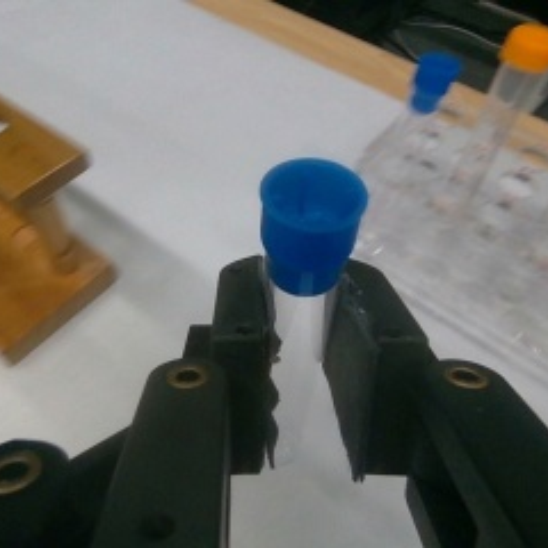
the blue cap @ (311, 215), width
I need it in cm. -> 1.3 cm
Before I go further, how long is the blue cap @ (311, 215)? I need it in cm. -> 2.0 cm
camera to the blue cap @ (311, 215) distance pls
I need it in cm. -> 6.9 cm
